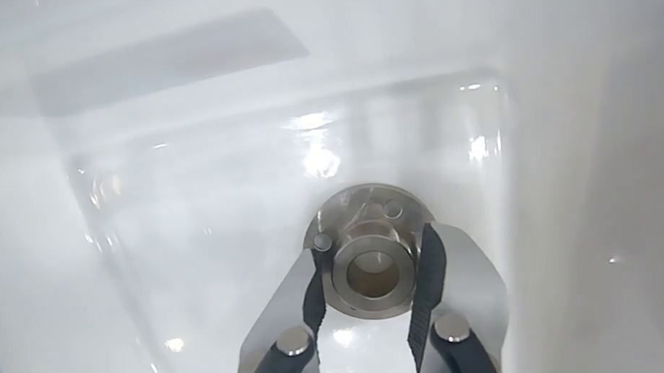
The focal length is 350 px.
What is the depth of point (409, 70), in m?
0.126
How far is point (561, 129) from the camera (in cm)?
13.2
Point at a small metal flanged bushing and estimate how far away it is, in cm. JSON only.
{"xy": [368, 228], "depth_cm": 12.1}
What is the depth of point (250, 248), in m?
0.154
